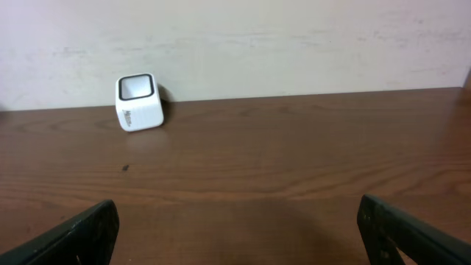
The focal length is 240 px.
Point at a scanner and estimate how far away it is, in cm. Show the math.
Position in the image: (138, 101)
Edge pixels: (116, 106), (160, 97)
Size in the image = sqrt((160 - 116)**2 + (106 - 97)**2) = 45 px
Actual size ~ 8.6 cm
Depth = focal length * actual size / size in the image = 240 * 8.6 / 45 = 45.9 cm
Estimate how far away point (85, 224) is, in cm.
7.7
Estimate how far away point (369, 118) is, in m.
0.49
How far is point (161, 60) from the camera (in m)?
0.56
